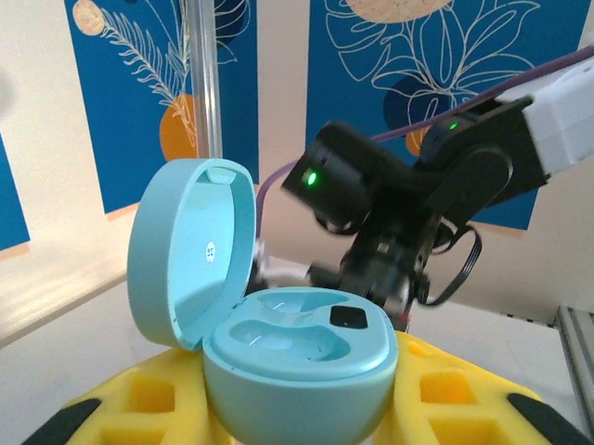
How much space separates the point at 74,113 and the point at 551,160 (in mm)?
617

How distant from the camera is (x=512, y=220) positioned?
0.614m

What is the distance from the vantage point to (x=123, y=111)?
63.4cm

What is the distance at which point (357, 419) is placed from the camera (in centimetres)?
6.2

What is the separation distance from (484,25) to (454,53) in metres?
0.054

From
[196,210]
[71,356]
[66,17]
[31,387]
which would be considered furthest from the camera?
[66,17]

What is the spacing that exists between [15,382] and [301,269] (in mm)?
464

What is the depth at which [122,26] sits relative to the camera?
0.603 metres

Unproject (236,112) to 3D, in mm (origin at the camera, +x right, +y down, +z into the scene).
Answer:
(-134, -234, 790)

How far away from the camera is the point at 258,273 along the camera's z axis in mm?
258

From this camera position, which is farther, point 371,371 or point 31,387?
point 31,387

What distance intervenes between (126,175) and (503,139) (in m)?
0.622

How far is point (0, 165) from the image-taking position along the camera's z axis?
48.3 centimetres

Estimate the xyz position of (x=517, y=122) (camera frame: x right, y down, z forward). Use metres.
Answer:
(0.134, -0.060, 0.221)

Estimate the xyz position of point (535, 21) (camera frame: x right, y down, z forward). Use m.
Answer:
(0.343, -0.286, 0.520)

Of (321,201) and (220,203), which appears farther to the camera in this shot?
(321,201)

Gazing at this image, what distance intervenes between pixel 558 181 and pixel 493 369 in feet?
1.022

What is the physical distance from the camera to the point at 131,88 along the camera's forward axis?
0.639m

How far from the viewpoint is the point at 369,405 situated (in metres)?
0.062

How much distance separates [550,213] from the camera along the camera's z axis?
1.922ft

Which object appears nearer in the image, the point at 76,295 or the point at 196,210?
the point at 196,210

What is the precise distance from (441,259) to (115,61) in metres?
0.675

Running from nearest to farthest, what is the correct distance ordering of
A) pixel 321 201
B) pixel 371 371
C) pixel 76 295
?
pixel 371 371, pixel 321 201, pixel 76 295
